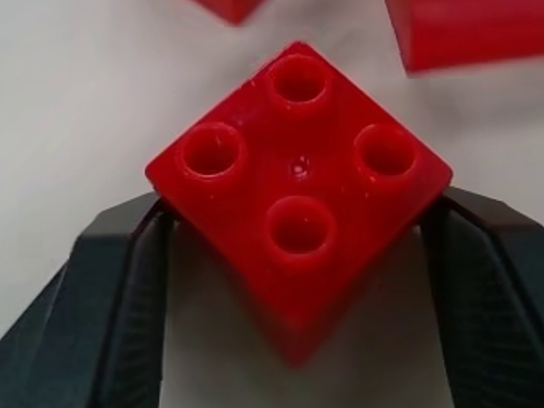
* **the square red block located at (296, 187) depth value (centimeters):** 8.6
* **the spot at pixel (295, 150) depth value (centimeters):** 8.9
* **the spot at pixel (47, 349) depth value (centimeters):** 6.4
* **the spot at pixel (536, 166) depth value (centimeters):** 11.0
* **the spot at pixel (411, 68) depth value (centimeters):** 11.9
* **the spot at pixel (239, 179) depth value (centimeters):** 8.5
